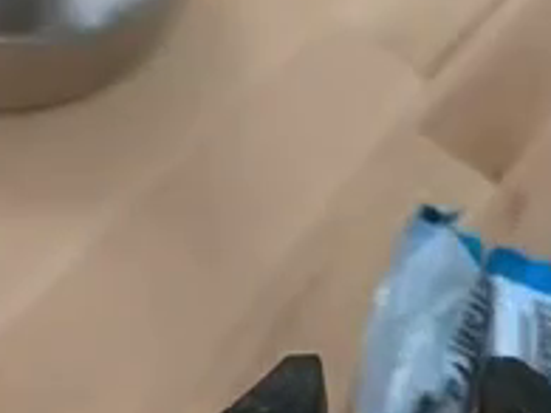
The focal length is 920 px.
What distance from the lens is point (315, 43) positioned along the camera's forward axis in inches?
13.80

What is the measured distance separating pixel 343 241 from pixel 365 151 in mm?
40

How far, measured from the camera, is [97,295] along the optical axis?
0.28 m

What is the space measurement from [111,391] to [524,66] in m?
0.21

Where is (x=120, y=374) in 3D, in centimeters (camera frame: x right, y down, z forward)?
(-4.5, 4.9, 26.8)

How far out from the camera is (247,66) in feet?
1.11

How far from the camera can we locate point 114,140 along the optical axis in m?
0.31

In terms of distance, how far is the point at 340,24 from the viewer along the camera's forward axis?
359 millimetres

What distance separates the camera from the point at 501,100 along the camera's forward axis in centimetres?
35.7

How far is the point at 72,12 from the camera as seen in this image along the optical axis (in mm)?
290

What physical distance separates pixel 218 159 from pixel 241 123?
0.02 metres

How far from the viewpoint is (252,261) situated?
29.7 cm

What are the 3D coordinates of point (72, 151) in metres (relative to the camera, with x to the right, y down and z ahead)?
(-0.066, -0.018, 0.303)

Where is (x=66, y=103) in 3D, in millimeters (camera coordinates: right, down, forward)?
(-69, -34, 312)

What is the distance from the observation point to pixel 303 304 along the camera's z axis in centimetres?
29.3
